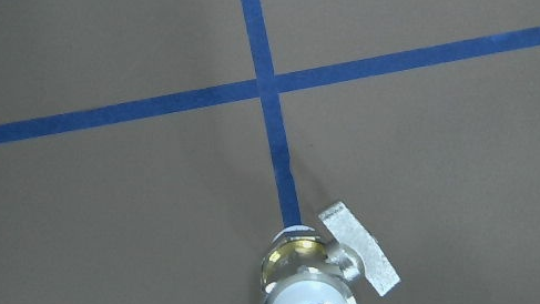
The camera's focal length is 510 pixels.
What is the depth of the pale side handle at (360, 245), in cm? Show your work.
Actual span ≈ 4.6 cm
Opposite edges: (330, 207), (393, 287)
Apparent span = √((393 − 330)² + (287 − 207)²) = 102 px
Distance = focal length × actual span ÷ apparent span = 510 × 4.6 ÷ 102 = 23.0 cm
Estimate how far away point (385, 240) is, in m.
0.279
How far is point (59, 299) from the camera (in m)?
0.280
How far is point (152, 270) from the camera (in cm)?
27.9
